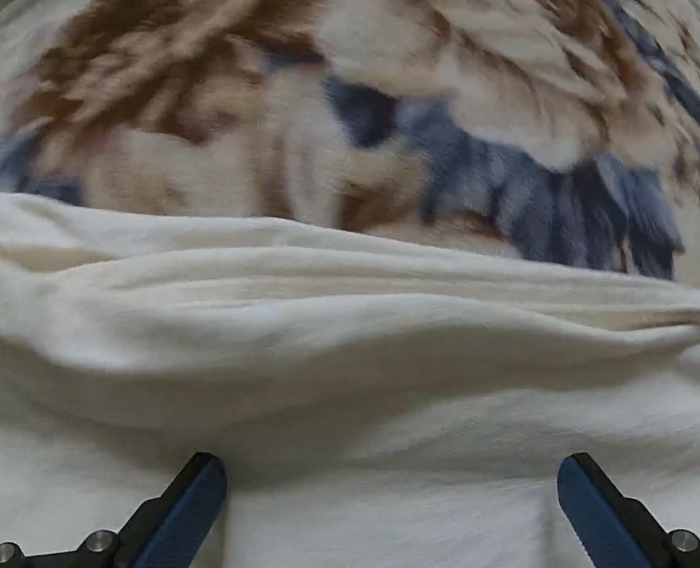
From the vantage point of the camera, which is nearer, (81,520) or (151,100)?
(81,520)

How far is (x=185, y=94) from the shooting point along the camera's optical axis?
4.82 inches

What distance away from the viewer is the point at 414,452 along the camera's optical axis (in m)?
0.102

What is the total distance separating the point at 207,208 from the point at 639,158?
19.9 centimetres

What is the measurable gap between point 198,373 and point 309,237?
0.154 ft

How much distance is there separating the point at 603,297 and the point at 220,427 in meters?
0.128

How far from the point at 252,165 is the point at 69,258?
66 millimetres

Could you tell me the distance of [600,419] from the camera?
0.344 ft

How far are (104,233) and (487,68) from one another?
15.9 cm

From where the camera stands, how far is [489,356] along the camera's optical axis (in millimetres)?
104

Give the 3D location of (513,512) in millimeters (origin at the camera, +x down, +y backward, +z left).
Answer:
(69, -100, -49)

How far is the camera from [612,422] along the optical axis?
0.105 metres

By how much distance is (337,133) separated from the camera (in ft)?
0.419

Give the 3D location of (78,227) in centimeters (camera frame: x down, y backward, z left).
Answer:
(-2.1, -10.5, 8.6)

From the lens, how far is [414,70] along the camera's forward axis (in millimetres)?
140

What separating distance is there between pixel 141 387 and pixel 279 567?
0.064m

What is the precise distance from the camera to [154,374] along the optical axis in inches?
3.73

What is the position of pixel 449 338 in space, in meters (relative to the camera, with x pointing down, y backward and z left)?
(0.014, -0.100, -0.026)

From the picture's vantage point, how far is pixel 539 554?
9.7 cm
